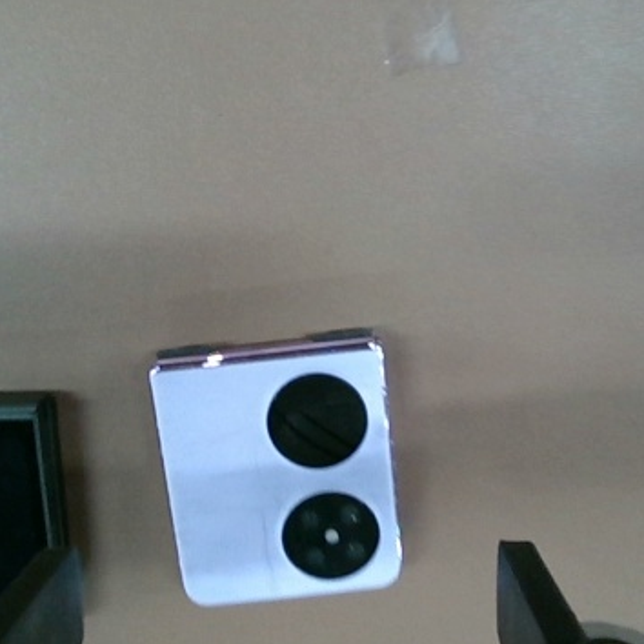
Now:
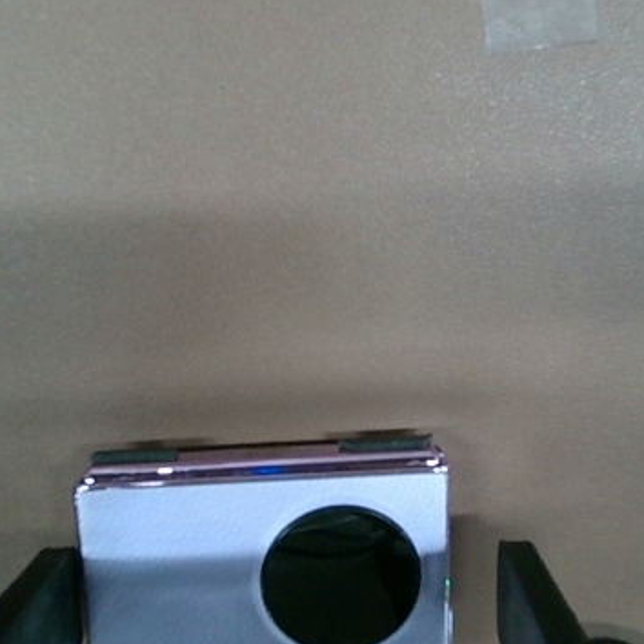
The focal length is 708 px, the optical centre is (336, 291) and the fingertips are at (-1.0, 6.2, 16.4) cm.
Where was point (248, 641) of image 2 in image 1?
[262, 464]
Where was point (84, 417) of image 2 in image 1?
[151, 331]
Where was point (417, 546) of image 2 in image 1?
[363, 397]
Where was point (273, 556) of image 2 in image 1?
[273, 406]
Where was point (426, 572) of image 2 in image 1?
[371, 413]
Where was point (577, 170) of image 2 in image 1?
[457, 148]
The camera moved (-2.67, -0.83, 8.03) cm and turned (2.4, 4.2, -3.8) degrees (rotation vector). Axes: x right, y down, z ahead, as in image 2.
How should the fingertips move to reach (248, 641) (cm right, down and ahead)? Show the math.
In image 1: (262, 464)
Lens distortion: small
Without the rotation = (262, 464) rotated by (-2.4, -4.2, 3.8) degrees = (195, 491)
Shift in y = 491 - 641 = -150 px
Pixels from centre = 491 - 291 = 200 px
Depth = (focal length * move down - pixels from centre * move ahead) / shift = (708 * (-0.83) - 200 * 8.03) / (-150) = (-587.64 - 1606) / (-150) = -2193.64 / (-150) = 14.6 cm
Right of the camera = (x - centre x) * depth / focal length = (248 - 336) * 14.6 / 708 = -1.8 cm
Down from the camera = (y - centre y) * depth / focal length = (641 - 291) * 14.6 / 708 = 7.2 cm
Offset = (right, down, depth) - fingertips = (-1.8, 7.2, 14.6) - (-1.0, 6.2, 16.4) = (-0.8, 1.0, -1.8) cm
Between the fingers? yes
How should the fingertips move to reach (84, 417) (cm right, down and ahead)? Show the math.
In image 1: (151, 331)
Lens distortion: small
Without the rotation = (151, 331) rotated by (-2.4, -4.2, 3.8) degrees = (90, 348)
Shift in y = 348 - 417 = -69 px
Pixels from centre = 348 - 291 = 57 px
Depth = (focal length * move down - pixels from centre * move ahead) / shift = (708 * (-0.83) - 57 * 8.03) / (-69) = (-587.64 - 457.71) / (-69) = -1045.35 / (-69) = 15.1 cm
Right of the camera = (x - centre x) * depth / focal length = (84 - 336) * 15.1 / 708 = -5.4 cm
Down from the camera = (y - centre y) * depth / focal length = (417 - 291) * 15.1 / 708 = 2.7 cm
Offset = (right, down, depth) - fingertips = (-5.4, 2.7, 15.1) - (-1.0, 6.2, 16.4) = (-4.4, -3.5, -1.3) cm
Between the fingers? no
